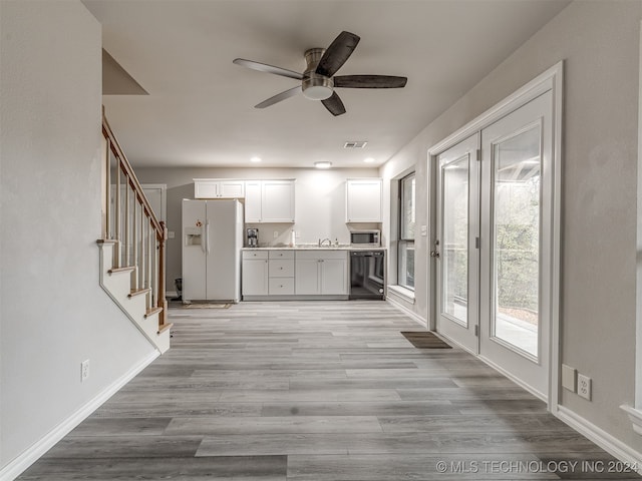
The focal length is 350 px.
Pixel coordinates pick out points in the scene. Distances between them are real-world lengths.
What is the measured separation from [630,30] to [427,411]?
2.25m

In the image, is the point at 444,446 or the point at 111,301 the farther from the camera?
the point at 111,301

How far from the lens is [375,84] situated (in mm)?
2553

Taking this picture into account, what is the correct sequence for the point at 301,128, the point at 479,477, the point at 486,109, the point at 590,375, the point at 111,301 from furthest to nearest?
the point at 301,128 → the point at 486,109 → the point at 111,301 → the point at 590,375 → the point at 479,477

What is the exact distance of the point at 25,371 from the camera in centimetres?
161

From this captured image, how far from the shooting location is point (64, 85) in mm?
1891

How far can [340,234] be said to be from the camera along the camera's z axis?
6.75 meters

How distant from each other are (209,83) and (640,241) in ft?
10.3

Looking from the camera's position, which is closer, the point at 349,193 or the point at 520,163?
the point at 520,163

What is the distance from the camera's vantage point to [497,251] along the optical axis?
9.42ft

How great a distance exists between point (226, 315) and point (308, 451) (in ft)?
11.4

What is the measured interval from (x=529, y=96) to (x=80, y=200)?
292 centimetres

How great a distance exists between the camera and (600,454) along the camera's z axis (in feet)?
5.69

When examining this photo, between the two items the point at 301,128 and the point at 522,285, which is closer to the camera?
the point at 522,285

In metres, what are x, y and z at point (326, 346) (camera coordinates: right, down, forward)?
(0.05, 1.05, 3.49)

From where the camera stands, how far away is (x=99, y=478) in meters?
1.55

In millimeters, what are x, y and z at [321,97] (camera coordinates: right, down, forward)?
(4, -1078, 2664)

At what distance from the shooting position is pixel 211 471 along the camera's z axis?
1.60 m

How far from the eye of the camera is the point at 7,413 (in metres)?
1.50

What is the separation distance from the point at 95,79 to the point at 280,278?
4.34 meters

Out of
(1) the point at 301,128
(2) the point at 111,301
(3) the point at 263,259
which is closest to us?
(2) the point at 111,301

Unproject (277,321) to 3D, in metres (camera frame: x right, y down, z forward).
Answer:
(-0.57, 1.05, 4.59)

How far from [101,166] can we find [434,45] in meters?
2.46
